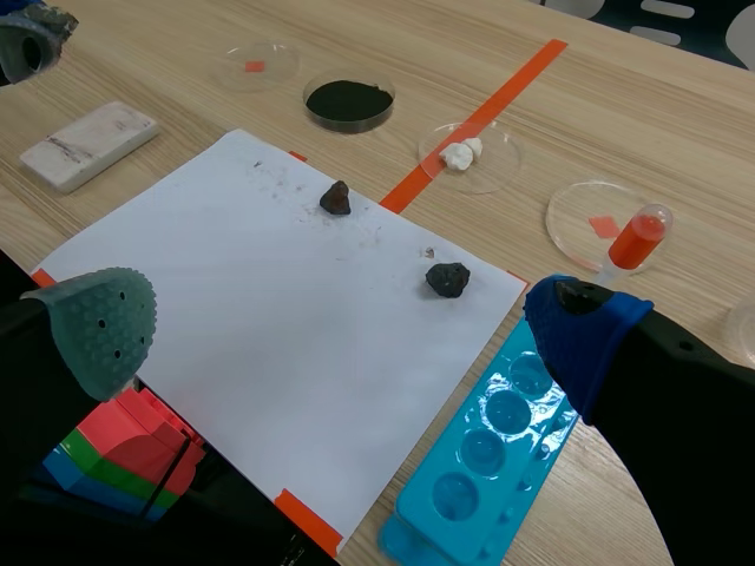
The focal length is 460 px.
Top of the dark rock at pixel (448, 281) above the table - 1.7 centimetres.
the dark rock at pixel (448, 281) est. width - 2.8 centimetres.
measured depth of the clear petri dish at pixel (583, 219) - 36.6 centimetres.
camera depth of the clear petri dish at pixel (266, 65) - 49.8 centimetres.
